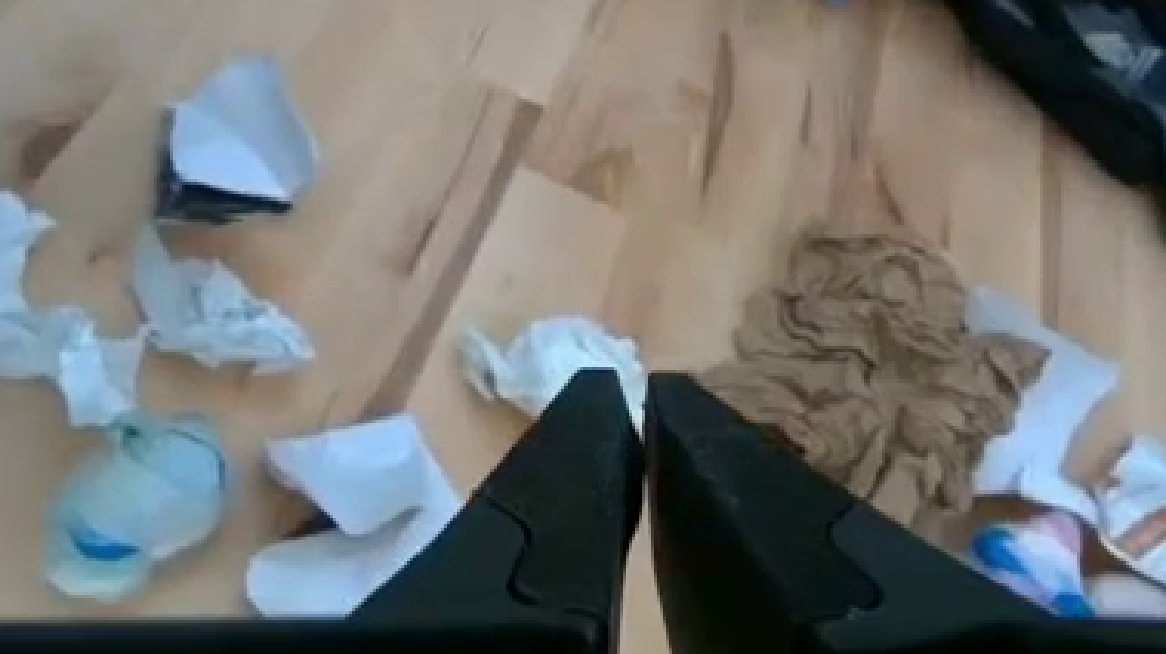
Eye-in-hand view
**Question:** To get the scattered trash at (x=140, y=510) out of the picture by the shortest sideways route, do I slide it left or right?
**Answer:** left

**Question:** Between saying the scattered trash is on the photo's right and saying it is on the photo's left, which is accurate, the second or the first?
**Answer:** the second

